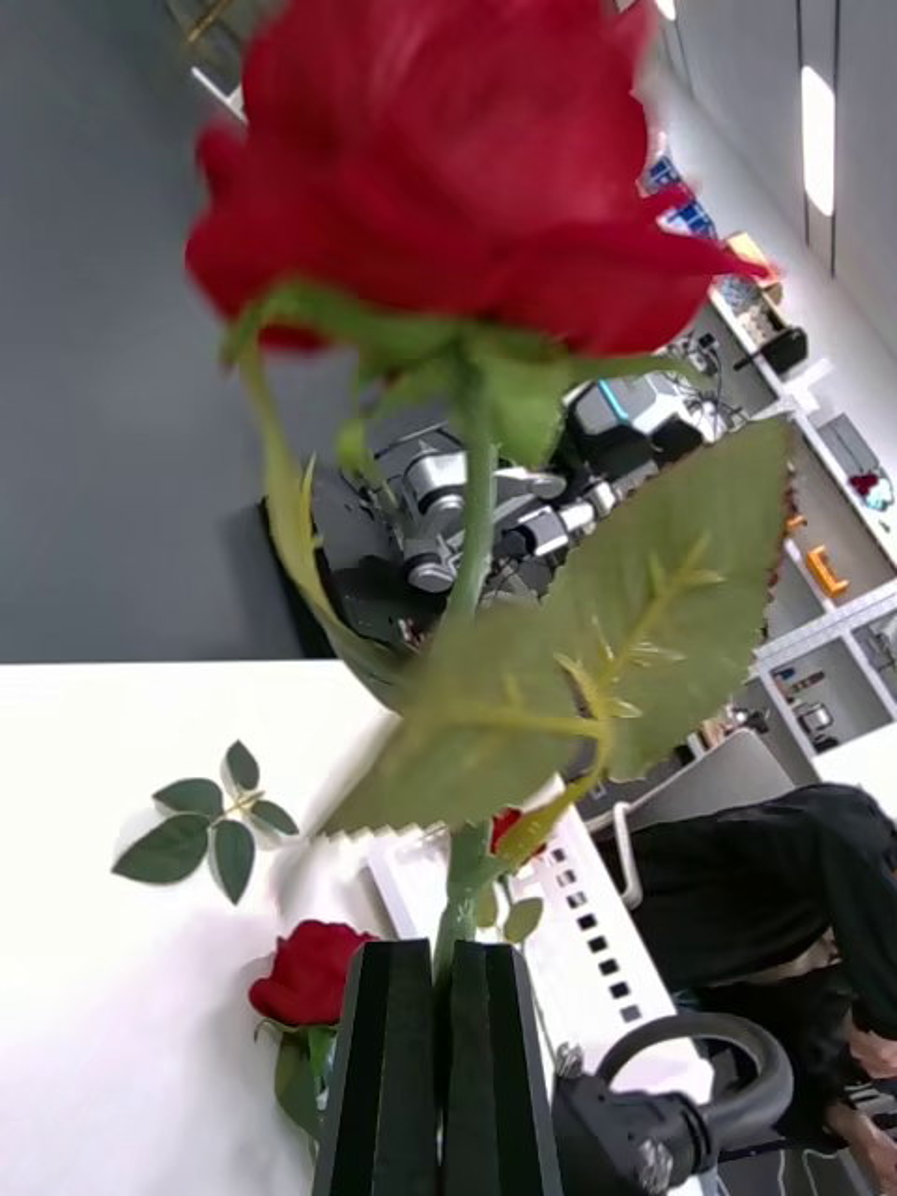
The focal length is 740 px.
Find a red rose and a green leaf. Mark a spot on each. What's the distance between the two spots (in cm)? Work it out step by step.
Red rose: pixel (309, 974), depth ≈ 44.9 cm
Green leaf: pixel (182, 845), depth ≈ 49.3 cm
Offset in the image plane ≈ 11.4 cm
Depth offset = 49.3 - 44.9 = 4.4 cm
Straight-line distance = sqrt(offset in the image plane^2 + depth offset^2) = sqrt(11.4^2 + 4.4^2) = 12.2 cm
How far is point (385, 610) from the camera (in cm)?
226.3
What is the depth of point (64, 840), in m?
0.434
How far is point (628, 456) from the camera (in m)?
1.953
